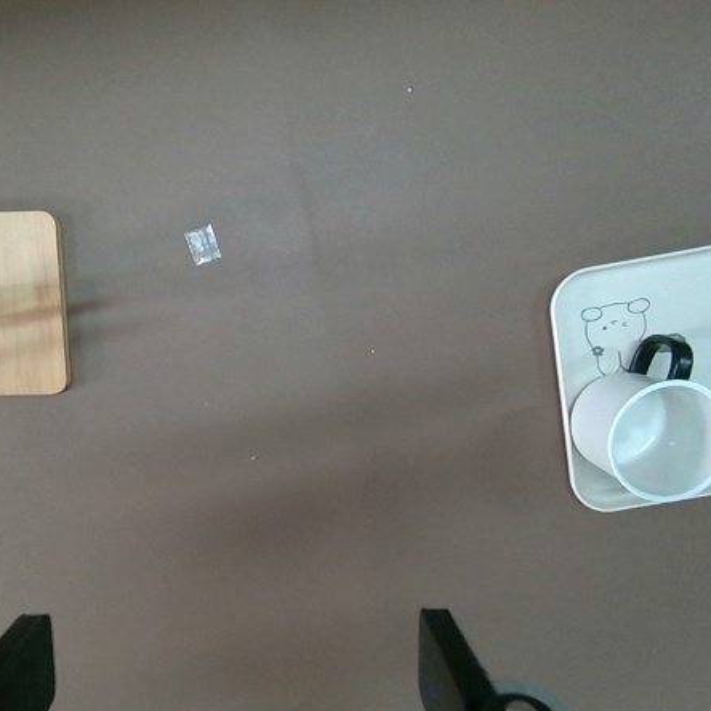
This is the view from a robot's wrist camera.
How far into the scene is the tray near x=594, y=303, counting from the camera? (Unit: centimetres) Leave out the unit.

53.5

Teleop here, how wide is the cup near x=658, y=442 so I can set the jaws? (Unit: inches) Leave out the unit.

3.7

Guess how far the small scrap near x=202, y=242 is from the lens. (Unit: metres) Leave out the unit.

0.537

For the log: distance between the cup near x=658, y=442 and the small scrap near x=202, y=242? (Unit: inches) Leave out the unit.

17.4

